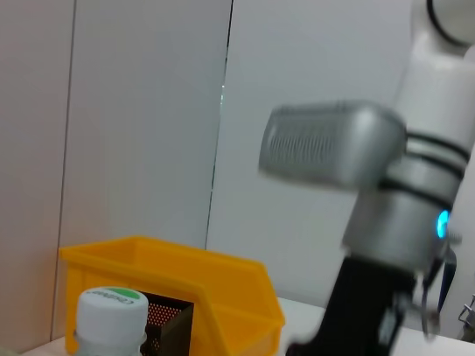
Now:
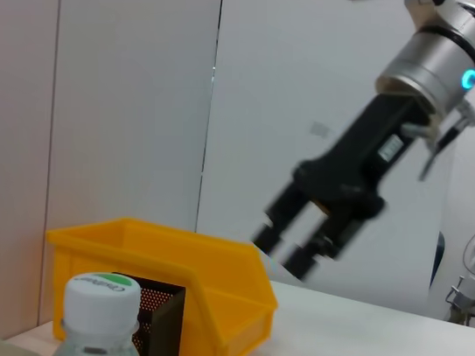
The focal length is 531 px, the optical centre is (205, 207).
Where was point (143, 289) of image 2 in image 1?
[152, 304]
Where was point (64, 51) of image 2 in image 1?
[78, 75]
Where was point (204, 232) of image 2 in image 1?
[214, 249]
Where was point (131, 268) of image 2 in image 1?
[141, 284]
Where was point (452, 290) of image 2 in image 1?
[465, 309]
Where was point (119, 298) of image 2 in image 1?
[128, 310]
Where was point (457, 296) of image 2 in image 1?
[469, 314]
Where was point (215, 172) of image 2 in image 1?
[225, 190]
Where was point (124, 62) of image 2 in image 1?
[136, 84]
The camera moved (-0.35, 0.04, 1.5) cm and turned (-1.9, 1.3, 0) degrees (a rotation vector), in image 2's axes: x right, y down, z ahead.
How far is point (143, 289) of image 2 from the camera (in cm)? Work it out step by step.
In image 1: (152, 304)
Lens distortion: small
Without the rotation = (152, 304) rotated by (1.9, -1.3, 0) degrees = (140, 286)
Parallax in x = 140 − 143 = -3 px, too small to triangulate
Estimated depth ≈ 47.0 cm
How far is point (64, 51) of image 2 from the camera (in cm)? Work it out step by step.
In image 1: (78, 75)
Lens distortion: small
Without the rotation = (78, 75) rotated by (1.9, -1.3, 0) degrees = (64, 55)
Parallax in y = 55 − 51 = 4 px, too small to triangulate
Estimated depth ≈ 57.9 cm
